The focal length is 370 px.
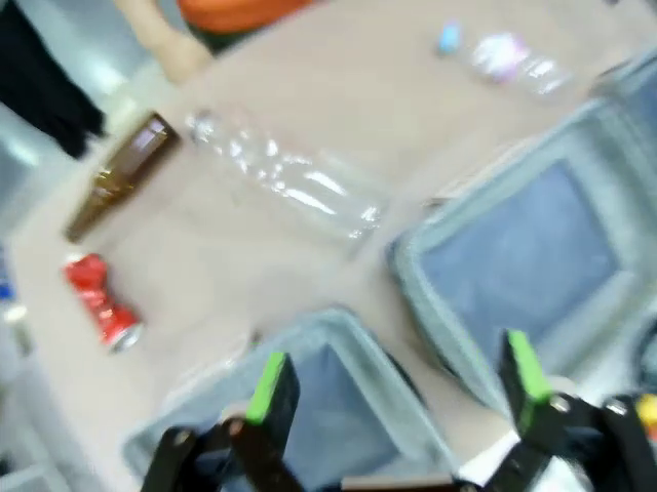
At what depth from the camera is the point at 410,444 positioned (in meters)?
0.354

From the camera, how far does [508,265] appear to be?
37.5cm

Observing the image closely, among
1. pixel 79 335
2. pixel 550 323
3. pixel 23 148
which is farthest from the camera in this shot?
pixel 23 148

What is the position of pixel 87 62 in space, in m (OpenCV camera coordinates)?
(-1.146, -0.903, 1.342)

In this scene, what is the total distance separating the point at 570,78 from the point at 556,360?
14.70 inches

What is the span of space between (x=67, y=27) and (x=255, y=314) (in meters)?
1.828

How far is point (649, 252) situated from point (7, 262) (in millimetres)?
896

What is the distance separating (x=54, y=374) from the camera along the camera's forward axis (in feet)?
1.306

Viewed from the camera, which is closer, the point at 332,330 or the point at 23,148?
the point at 332,330

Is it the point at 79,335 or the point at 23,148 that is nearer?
the point at 79,335

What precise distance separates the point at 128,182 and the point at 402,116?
33.4cm

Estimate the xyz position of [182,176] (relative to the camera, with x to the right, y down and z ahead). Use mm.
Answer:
(-175, -89, 416)

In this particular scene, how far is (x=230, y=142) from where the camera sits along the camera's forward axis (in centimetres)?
41.6

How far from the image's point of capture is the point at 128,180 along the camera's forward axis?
1.295ft

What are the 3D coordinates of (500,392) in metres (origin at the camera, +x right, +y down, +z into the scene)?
(0.143, 0.117, 0.273)

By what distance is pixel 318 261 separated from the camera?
39.5cm

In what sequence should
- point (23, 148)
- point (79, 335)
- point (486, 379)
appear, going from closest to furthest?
point (486, 379) → point (79, 335) → point (23, 148)

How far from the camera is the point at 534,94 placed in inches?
15.73

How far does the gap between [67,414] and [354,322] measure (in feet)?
1.404

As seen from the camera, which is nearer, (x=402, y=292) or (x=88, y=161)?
(x=402, y=292)

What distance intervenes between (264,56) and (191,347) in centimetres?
36.8

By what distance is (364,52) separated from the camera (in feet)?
1.374

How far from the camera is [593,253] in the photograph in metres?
0.364
